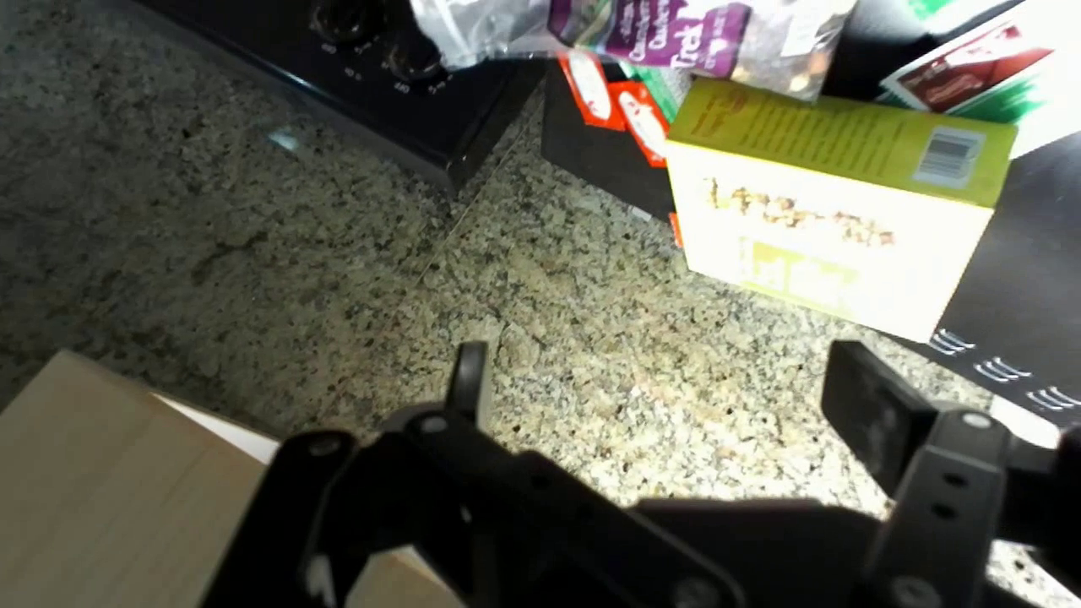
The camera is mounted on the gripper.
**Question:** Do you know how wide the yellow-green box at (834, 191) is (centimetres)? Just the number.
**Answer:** 15.4

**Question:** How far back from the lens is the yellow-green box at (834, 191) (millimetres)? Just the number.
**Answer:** 303

